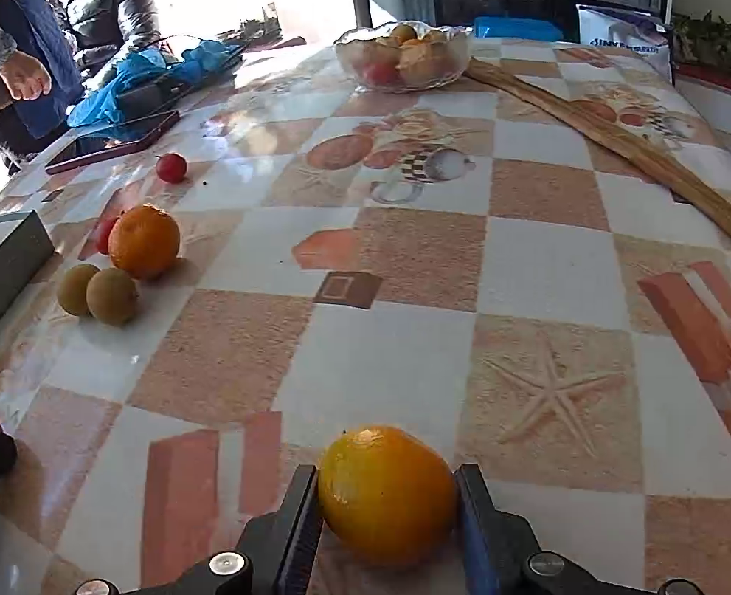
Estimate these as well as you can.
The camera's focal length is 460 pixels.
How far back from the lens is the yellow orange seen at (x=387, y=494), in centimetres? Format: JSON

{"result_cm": 9.4}

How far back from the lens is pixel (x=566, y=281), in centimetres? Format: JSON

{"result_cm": 17.4}

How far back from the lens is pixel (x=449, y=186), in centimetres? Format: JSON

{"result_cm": 23.6}

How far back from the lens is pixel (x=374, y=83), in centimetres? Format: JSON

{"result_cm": 35.3}

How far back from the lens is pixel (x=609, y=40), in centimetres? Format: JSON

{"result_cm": 121.0}

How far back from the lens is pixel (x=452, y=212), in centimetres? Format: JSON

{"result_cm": 21.7}

